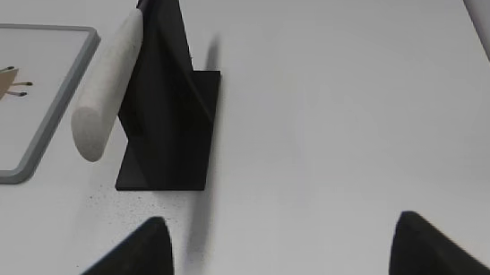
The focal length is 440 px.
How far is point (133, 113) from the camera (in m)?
0.311
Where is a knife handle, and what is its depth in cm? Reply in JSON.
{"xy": [100, 99], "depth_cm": 25.1}
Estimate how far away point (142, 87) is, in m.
0.315
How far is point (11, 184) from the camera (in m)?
0.395
